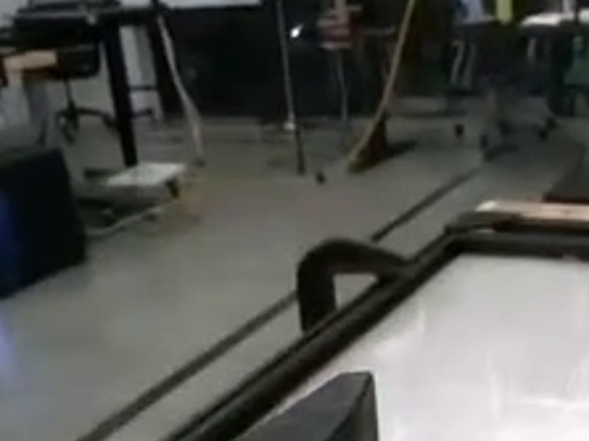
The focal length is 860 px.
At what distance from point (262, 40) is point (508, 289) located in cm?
452.2

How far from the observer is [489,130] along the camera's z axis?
15.895 ft

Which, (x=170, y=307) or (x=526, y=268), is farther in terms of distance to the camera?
(x=170, y=307)

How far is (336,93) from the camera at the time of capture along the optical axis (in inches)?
194.53

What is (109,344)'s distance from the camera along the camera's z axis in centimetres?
295.7

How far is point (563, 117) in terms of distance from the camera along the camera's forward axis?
459.1cm

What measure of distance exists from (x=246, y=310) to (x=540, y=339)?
2.513m

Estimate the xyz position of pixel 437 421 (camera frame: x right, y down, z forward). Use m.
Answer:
(0.086, 0.121, 0.506)

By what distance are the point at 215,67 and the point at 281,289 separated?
2308 mm

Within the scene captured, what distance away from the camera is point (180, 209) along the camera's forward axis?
4465 mm

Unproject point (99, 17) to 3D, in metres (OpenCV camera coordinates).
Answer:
(-0.816, -0.878, 4.032)

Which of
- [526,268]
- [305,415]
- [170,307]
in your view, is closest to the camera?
[305,415]

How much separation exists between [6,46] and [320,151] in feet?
6.408

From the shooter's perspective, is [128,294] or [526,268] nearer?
[526,268]

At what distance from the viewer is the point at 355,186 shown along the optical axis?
14.915 ft

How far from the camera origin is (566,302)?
2.142 ft

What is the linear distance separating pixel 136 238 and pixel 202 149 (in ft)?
4.405

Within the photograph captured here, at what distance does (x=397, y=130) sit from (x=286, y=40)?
0.853 metres

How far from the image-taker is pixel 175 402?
2.487 meters

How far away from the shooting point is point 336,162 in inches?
199.43

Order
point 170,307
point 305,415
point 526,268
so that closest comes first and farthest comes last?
point 305,415 → point 526,268 → point 170,307

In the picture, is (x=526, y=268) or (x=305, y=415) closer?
(x=305, y=415)

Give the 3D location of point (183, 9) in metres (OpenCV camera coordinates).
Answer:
(-0.592, -1.190, 5.154)
